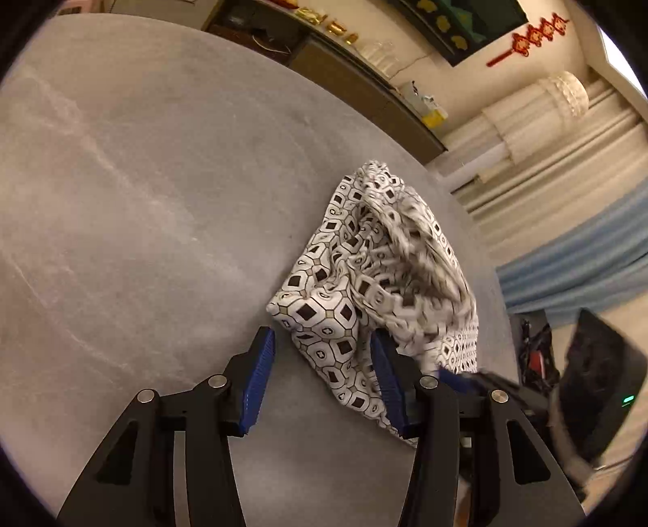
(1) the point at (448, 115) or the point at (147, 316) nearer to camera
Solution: The point at (147, 316).
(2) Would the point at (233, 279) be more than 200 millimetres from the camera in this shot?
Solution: No.
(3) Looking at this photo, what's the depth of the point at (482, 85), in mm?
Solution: 1262 millimetres.
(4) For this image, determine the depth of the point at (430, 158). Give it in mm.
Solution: 1637 millimetres.
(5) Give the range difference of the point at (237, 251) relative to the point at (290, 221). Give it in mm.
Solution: -35 millimetres.
